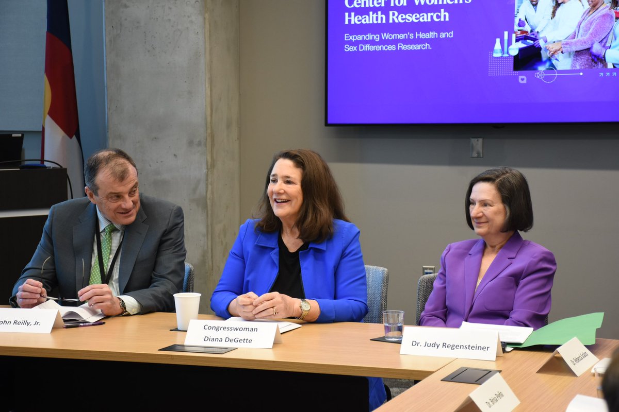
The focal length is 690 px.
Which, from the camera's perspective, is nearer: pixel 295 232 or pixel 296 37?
pixel 295 232

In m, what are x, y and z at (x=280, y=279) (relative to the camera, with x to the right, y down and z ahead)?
(-0.12, 0.30, 2.79)

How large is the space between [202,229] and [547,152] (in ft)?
7.63

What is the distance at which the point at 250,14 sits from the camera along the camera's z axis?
4.96 metres

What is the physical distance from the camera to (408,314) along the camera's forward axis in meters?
4.75

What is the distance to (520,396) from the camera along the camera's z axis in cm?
167

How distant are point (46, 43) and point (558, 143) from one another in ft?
11.8

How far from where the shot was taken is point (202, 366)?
2346 millimetres

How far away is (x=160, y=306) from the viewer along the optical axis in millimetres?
2775

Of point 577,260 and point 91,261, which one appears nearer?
point 91,261

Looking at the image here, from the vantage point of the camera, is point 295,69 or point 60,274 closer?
point 60,274

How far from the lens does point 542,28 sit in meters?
4.16

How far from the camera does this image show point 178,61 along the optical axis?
4.77m

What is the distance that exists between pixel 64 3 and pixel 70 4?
23.7 inches

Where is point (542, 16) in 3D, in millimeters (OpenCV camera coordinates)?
(1396, -1136, 4156)

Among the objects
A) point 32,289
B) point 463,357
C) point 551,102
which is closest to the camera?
point 463,357

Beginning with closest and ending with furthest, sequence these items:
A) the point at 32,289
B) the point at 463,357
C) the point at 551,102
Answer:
1. the point at 463,357
2. the point at 32,289
3. the point at 551,102

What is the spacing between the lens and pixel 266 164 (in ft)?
16.4

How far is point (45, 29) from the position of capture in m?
5.44

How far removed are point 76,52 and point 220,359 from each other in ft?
13.8

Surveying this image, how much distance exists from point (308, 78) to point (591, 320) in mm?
3126

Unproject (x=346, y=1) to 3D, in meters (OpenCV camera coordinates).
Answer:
(0.25, -1.35, 4.59)

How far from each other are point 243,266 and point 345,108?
2095 millimetres
